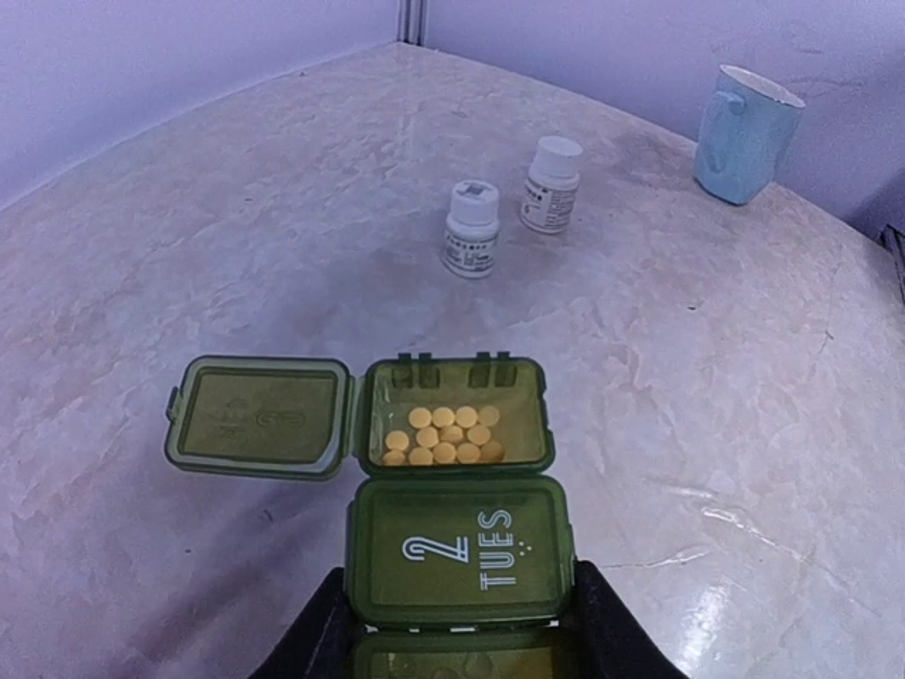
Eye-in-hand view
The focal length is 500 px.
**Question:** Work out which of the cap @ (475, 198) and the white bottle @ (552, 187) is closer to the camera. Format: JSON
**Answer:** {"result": "cap"}

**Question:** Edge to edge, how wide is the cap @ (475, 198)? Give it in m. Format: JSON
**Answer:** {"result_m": 0.025}

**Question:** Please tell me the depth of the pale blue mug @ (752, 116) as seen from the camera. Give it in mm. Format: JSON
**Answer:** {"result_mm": 321}

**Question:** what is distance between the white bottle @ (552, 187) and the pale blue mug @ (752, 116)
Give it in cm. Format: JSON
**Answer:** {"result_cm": 19.7}

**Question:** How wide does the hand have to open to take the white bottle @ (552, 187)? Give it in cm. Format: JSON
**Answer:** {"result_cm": 3.1}

